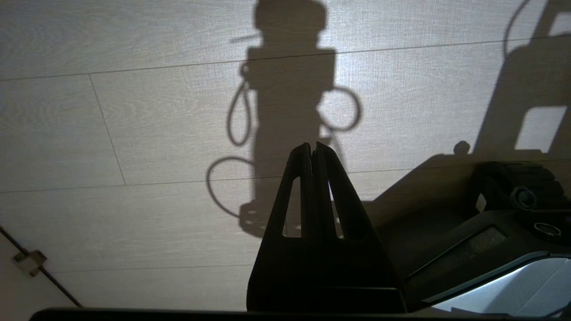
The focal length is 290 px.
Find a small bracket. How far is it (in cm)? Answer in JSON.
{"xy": [28, 262], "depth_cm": 57.9}
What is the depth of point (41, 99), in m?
0.470
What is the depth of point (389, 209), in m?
0.529
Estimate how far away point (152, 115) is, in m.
0.473
